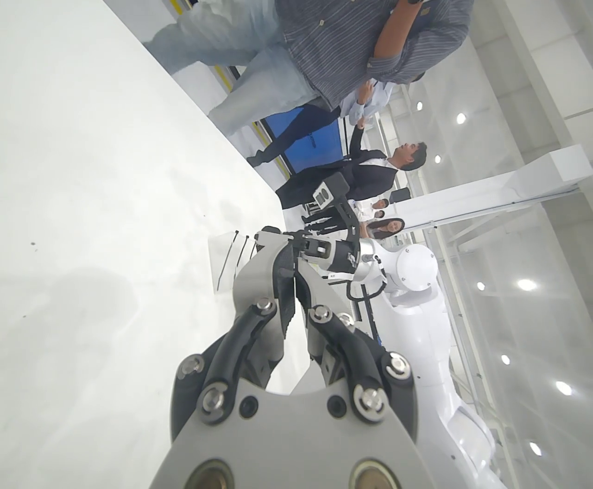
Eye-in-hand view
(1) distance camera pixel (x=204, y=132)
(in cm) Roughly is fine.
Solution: Approximately 40 centimetres.
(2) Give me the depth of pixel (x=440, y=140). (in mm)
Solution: It's roughly 3392 millimetres from the lens.
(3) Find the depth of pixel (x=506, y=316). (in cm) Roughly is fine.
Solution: The depth is 295 centimetres.
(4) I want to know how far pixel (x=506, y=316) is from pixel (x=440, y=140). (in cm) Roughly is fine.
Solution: About 285 centimetres, straight-line.
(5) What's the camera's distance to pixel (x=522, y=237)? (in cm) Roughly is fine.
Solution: I'd estimate 257 centimetres.
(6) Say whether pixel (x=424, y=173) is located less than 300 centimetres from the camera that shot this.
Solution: No.
